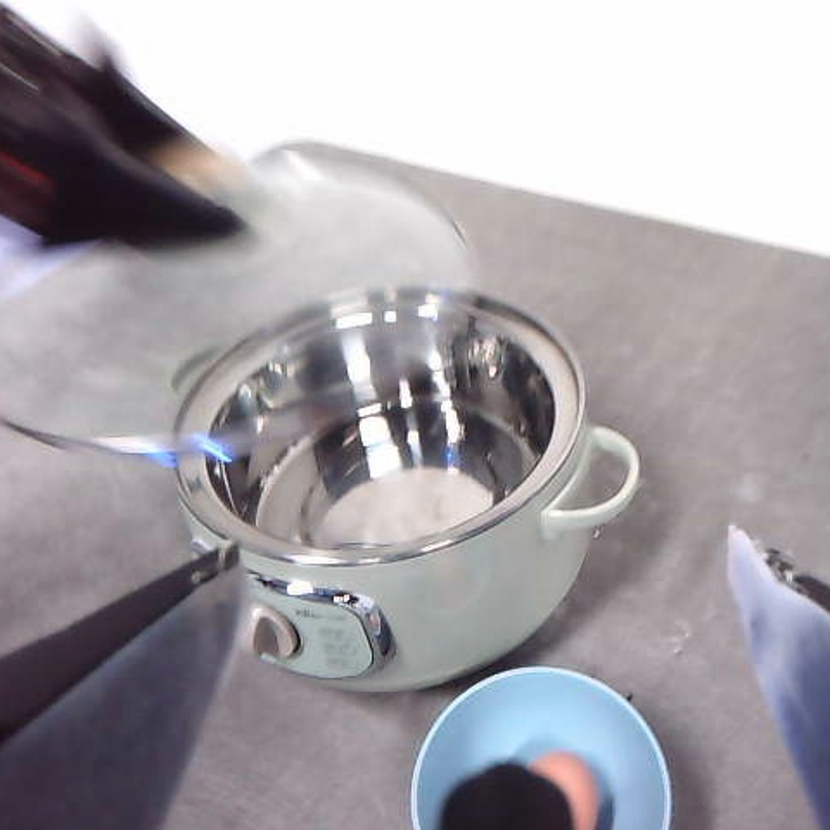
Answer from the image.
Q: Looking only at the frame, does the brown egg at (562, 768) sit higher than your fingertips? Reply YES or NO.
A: NO.
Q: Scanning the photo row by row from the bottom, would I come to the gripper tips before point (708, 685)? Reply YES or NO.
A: NO.
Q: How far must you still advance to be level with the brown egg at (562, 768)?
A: 183mm from the fingertips.
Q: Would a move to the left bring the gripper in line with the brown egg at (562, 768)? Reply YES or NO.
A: NO
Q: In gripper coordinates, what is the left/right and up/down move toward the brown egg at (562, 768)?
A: It's 34mm right and 234mm down in the gripper's frame.
